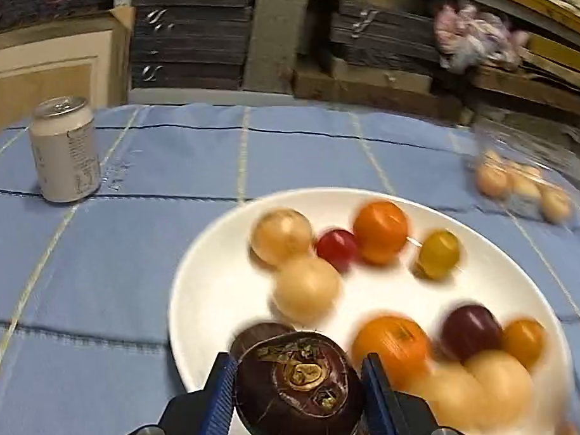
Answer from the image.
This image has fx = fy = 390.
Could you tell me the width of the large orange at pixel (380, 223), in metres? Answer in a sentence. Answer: The estimated width of the large orange at pixel (380, 223) is 0.042 m.
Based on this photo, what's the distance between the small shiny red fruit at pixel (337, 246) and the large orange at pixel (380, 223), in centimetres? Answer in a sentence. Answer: The distance from the small shiny red fruit at pixel (337, 246) to the large orange at pixel (380, 223) is 3.7 cm.
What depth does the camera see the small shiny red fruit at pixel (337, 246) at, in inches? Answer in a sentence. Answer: Looking through the camera, the small shiny red fruit at pixel (337, 246) is about 10.6 in away.
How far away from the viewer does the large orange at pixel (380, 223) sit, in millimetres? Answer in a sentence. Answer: The z-distance from the camera to the large orange at pixel (380, 223) is 277 mm.
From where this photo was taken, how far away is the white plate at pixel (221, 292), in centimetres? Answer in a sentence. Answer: The distance between the lens and the white plate at pixel (221, 292) is 24.5 cm.
